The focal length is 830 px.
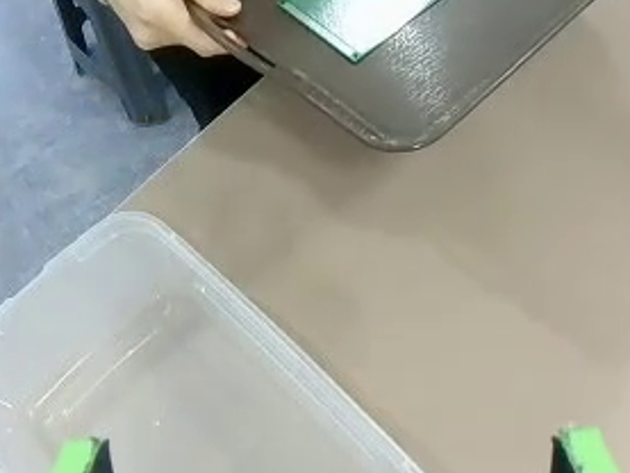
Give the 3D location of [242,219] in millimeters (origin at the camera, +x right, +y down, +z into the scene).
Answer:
(-60, -14, 675)

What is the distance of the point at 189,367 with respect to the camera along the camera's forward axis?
0.622 metres

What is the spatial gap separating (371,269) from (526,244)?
4.93 inches

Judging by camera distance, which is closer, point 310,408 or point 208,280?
point 208,280

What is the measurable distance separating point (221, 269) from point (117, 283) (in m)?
0.091

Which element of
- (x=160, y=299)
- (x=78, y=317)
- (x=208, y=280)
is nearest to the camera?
(x=208, y=280)

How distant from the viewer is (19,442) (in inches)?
22.87

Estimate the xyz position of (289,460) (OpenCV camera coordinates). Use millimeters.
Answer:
(-19, 163, 585)

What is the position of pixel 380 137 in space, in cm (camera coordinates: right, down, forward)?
(4.0, -6.0, 49.3)

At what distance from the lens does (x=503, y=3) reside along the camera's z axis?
0.544m

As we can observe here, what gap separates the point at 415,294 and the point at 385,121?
0.176 meters

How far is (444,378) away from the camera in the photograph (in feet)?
1.977

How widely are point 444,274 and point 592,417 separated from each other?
0.160 m

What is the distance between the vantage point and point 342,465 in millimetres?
581

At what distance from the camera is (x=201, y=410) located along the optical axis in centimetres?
60.7

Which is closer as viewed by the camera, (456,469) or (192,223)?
(456,469)

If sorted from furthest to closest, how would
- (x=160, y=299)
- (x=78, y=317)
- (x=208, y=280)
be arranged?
(x=160, y=299), (x=78, y=317), (x=208, y=280)

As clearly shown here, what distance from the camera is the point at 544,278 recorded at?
628 millimetres

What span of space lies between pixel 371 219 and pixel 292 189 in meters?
0.072

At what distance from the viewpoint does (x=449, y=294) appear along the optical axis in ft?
2.070

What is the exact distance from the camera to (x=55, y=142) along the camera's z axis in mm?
1798

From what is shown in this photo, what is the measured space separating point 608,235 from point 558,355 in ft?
0.366

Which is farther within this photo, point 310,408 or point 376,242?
point 376,242
